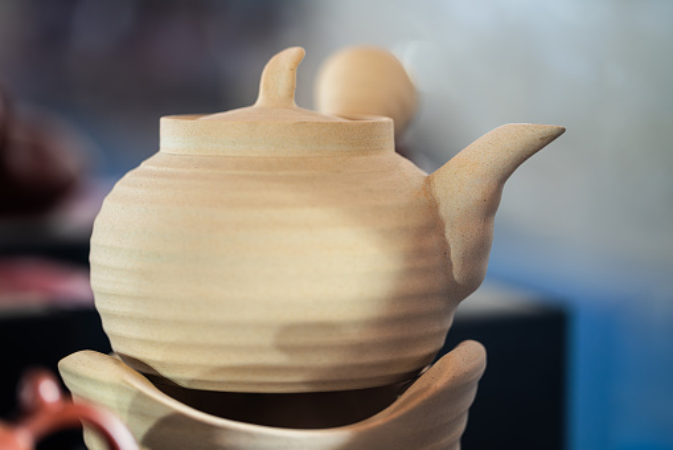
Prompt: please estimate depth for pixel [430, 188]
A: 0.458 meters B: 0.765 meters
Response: A

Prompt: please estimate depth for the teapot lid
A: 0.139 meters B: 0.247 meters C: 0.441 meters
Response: C

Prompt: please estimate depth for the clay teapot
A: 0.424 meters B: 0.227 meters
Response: A

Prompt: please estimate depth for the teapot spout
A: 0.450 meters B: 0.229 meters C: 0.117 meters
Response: A

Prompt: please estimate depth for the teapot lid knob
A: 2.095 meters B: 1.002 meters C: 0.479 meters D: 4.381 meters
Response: C

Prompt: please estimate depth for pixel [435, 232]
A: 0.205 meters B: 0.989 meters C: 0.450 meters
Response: C

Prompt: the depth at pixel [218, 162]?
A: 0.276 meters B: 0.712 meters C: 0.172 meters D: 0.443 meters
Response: D

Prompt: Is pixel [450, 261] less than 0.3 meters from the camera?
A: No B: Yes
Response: A

